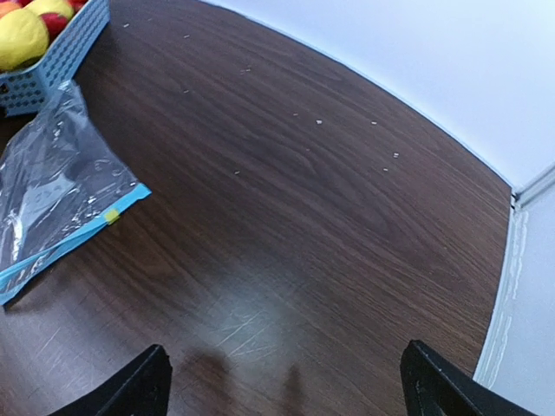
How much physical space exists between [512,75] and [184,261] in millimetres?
505

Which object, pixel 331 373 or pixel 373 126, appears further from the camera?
pixel 373 126

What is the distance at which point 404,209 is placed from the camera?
13.12 inches

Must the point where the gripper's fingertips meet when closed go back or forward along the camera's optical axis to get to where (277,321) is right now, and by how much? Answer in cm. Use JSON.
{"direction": "forward", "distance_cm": 15.4}

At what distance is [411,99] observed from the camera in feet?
1.471

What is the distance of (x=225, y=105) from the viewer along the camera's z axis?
359mm

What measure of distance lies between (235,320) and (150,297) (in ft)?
0.256

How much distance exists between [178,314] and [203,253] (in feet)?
0.200

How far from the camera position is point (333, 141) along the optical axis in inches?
14.24

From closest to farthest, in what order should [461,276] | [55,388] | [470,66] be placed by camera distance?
[55,388] → [461,276] → [470,66]

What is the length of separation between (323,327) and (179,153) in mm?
234

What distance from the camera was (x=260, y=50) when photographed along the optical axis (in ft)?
1.431

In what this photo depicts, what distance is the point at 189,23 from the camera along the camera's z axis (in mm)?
451

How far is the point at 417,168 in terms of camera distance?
372 millimetres

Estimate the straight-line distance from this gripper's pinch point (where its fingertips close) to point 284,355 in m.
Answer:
0.159

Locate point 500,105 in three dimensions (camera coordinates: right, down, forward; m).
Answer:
(0.348, -0.160, 0.358)

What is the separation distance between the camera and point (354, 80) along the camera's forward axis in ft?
1.450

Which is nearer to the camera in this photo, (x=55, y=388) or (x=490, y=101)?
(x=55, y=388)

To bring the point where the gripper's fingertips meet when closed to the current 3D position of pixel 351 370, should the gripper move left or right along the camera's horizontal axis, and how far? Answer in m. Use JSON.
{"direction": "right", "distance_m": 0.062}

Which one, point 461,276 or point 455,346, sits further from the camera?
point 461,276

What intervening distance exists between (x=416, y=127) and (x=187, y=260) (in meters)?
0.377

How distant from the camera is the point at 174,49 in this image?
15.92 inches

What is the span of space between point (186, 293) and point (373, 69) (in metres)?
0.450

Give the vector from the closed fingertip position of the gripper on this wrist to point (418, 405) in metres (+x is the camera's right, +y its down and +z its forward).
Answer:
(0.043, 0.011, -0.018)

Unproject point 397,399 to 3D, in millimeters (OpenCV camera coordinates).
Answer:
(111, 186, 225)

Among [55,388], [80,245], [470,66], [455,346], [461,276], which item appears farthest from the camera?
[470,66]

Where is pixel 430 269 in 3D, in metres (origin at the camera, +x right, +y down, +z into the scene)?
(0.169, 0.072, 0.300)
